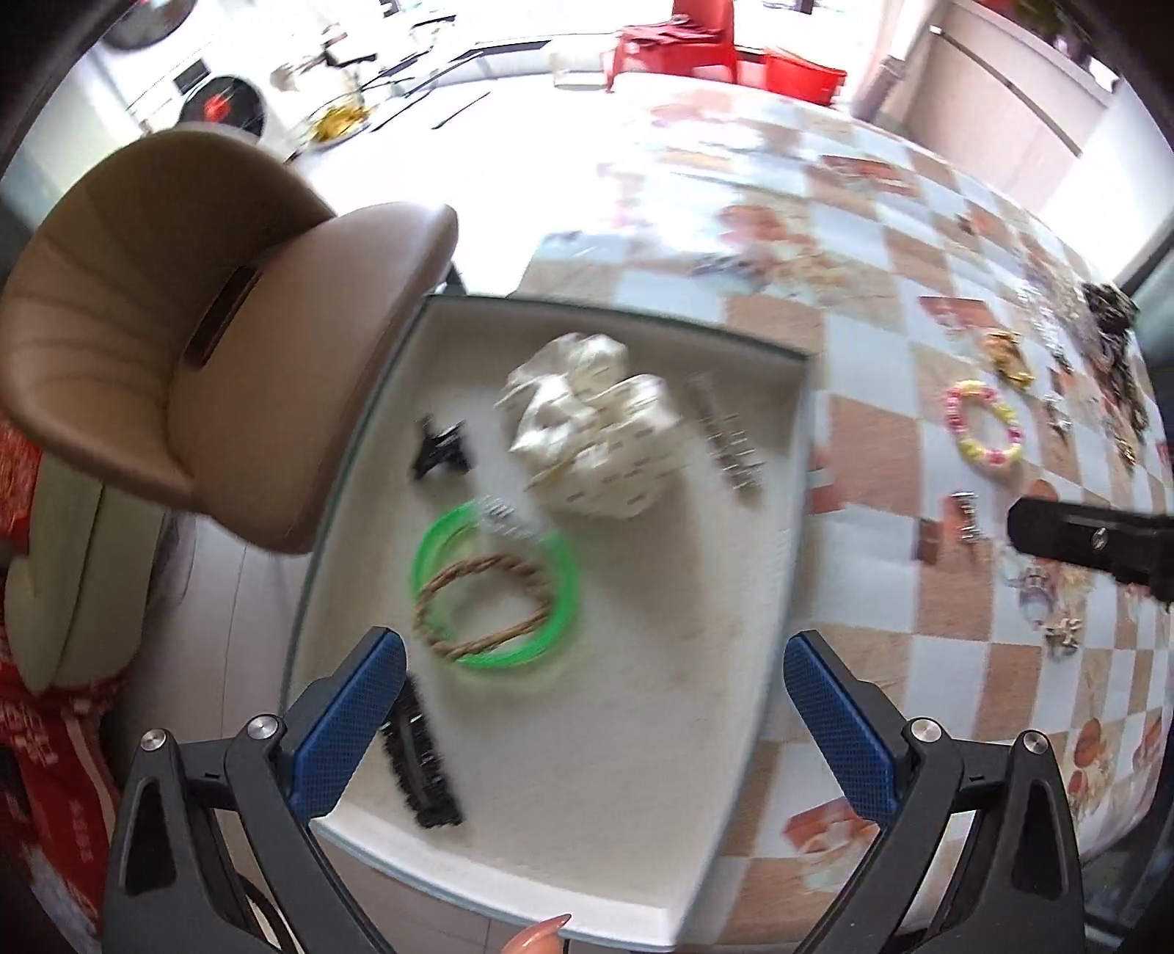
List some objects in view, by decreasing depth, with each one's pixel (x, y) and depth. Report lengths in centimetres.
- silver hair clip: [739, 461]; 21.0 cm
- black hair clip: [445, 448]; 20.8 cm
- green bracelet: [433, 550]; 20.0 cm
- brown braided bracelet: [536, 584]; 19.8 cm
- silver hair clip: [969, 533]; 19.7 cm
- white scrunchie: [591, 439]; 18.7 cm
- white tray: [598, 780]; 17.6 cm

